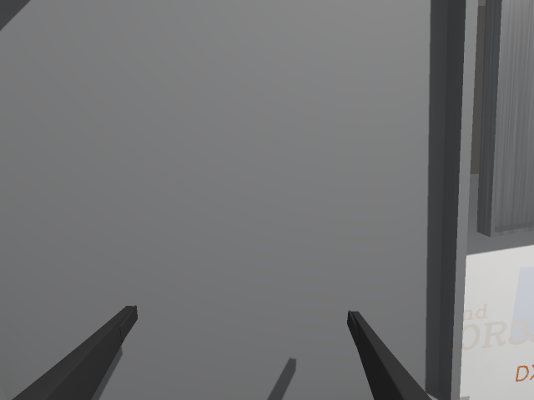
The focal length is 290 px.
Q: distance camera the tray at 235,192
Measure in centimetres. Return JSON.
A: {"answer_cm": 16}
Q: Is the TCP nearer the surface at 498,345 or the surface at 130,142? Return JSON.
A: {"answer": "surface at 130,142"}
Q: Looking at the image, does the surface at 516,368 sit to the right of the end effector? Return JSON.
A: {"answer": true}
Q: Would the tool's pointing direction hit within 2 cm of the tray at 235,192? Return JSON.
A: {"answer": false}
Q: The surface at 516,368: how far in front of the fingers, along the direction the hand points in centimetres? Return JSON.
A: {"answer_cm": 5}
Q: I want to point straight at the surface at 516,368. In my camera view, up or down? Return JSON.
A: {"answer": "down"}
